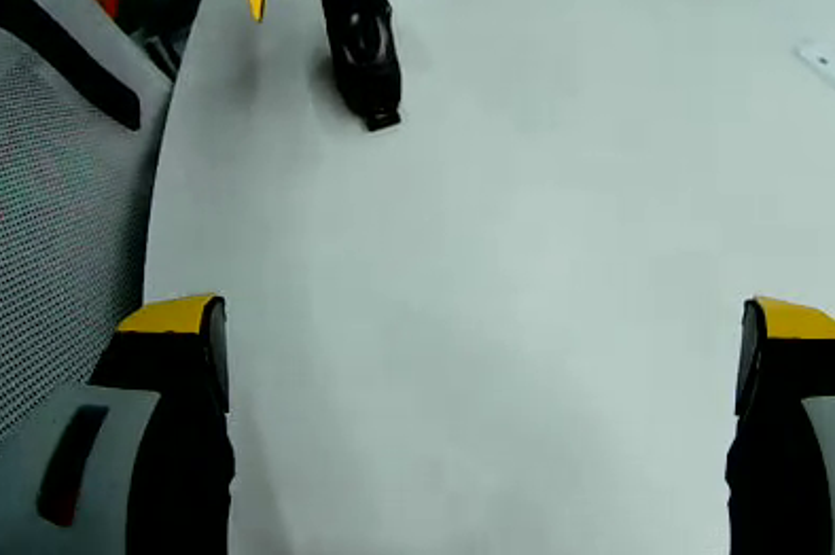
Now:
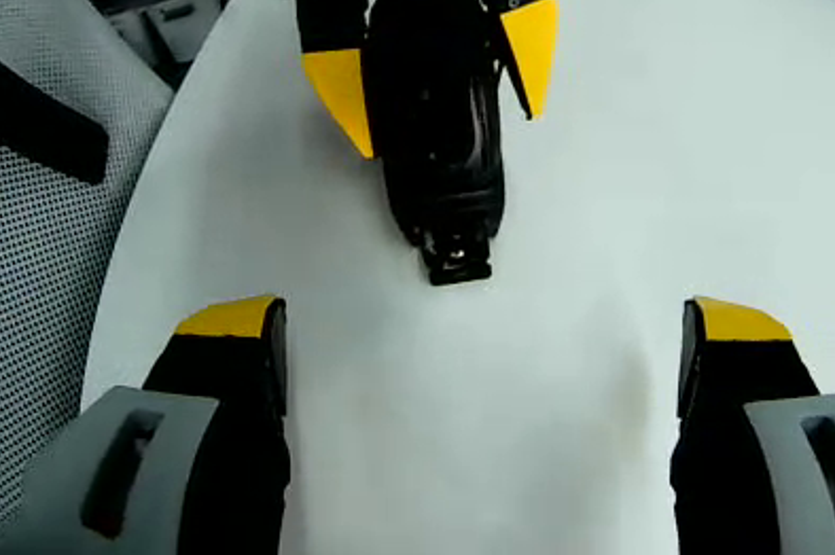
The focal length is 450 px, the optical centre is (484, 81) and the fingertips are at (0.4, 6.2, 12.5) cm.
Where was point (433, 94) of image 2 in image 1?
[366, 17]
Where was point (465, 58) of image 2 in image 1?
[379, 0]
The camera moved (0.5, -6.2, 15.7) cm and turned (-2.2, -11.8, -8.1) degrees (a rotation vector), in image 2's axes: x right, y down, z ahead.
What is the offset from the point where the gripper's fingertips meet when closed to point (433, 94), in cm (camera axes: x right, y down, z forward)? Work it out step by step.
Same point in image 1: (366, 17)
Lens distortion: small
With the camera's turn undone = (366, 17) rotated by (2.2, 11.8, 8.1) degrees = (472, -8)
Shift in y = -8 − 94 = -102 px
Pixels from centre = -8 − 81 = -89 px
Depth = (focal length × move down − pixels from centre × move ahead) ÷ shift = (450 × (-6.2) − (-89) × 15.7) ÷ (-102) = (-2790 − (-1397.3)) ÷ (-102) = -1392.7 ÷ (-102) = 13.7 cm
Right of the camera = (x − centre x) × depth ÷ focal length = (433 − 484) × 13.7 ÷ 450 = -1.6 cm
Down from the camera = (y − centre y) × depth ÷ focal length = (94 − 81) × 13.7 ÷ 450 = 0.4 cm
From the fingertips = (right, down, depth) − fingertips = (-1.6, 0.4, 13.7) − (0.4, 6.2, 12.5) = (-2.0, -5.8, 1.2) cm
Between the fingers? no
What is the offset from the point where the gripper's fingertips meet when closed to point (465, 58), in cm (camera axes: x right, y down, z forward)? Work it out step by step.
Same point in image 1: (379, 0)
Lens distortion: small
With the camera's turn undone = (379, 0) rotated by (2.2, 11.8, 8.1) degrees = (486, -23)
Shift in y = -23 − 58 = -81 px
Pixels from centre = -23 − 81 = -104 px
Depth = (focal length × move down − pixels from centre × move ahead) ÷ shift = (450 × (-6.2) − (-104) × 15.7) ÷ (-81) = (-2790 − (-1632.8)) ÷ (-81) = -1157.2 ÷ (-81) = 14.3 cm
Right of the camera = (x − centre x) × depth ÷ focal length = (465 − 484) × 14.3 ÷ 450 = -0.6 cm
Down from the camera = (y − centre y) × depth ÷ focal length = (58 − 81) × 14.3 ÷ 450 = -0.7 cm
From the fingertips = (right, down, depth) − fingertips = (-0.6, -0.7, 14.3) − (0.4, 6.2, 12.5) = (-1.0, -6.9, 1.8) cm
Between the fingers? no
